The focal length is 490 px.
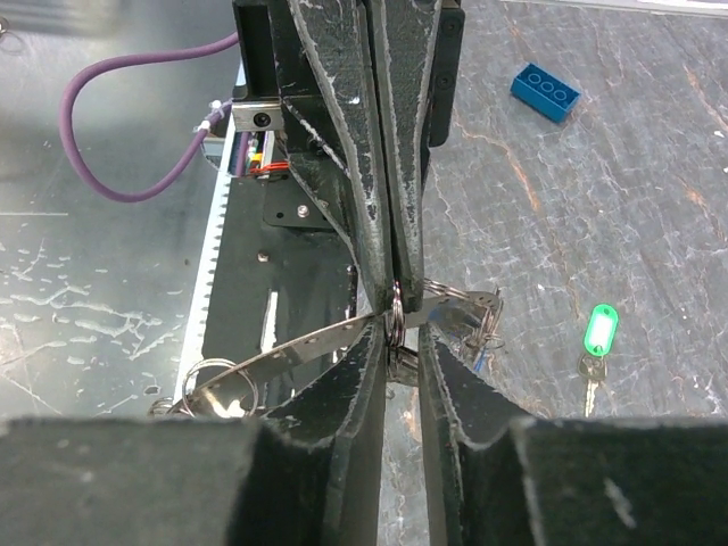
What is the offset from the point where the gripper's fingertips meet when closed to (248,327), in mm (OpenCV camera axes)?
(-103, 26, 253)

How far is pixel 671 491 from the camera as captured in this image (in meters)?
0.030

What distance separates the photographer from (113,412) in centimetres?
37.6

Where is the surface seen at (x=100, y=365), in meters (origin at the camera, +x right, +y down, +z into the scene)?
(-0.198, 0.070, 0.390)

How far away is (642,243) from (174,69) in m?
0.491

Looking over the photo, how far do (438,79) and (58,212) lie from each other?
15.62 inches

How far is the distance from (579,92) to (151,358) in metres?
0.464

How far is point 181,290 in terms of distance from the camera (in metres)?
0.415

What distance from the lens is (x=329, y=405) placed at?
0.276 ft

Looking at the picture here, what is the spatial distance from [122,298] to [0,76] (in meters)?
0.276

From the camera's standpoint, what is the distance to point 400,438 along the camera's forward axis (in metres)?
0.371

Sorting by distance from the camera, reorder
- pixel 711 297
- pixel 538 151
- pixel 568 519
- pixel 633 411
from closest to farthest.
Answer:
pixel 568 519 < pixel 633 411 < pixel 711 297 < pixel 538 151

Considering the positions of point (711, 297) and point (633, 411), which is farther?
point (711, 297)

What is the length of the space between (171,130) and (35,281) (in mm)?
176

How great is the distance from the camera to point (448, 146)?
48.2cm

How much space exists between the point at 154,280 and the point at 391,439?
0.232 meters

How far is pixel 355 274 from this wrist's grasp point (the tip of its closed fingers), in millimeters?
276

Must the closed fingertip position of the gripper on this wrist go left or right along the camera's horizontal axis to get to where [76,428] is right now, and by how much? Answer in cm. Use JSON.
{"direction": "left", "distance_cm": 3.2}

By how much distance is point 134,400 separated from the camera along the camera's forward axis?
37.9cm

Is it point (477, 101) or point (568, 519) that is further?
point (477, 101)

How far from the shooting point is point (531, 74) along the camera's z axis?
1.616ft

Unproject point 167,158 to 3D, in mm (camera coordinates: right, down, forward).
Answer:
(-179, -105, 469)

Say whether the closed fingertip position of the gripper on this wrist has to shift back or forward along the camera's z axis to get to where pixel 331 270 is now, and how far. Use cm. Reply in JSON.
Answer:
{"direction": "forward", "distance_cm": 27.5}

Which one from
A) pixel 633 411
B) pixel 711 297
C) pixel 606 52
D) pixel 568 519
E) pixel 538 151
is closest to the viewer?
pixel 568 519

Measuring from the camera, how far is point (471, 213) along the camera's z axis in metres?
0.451

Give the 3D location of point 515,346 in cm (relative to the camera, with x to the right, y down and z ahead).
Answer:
(12.7, 6.1, 40.0)
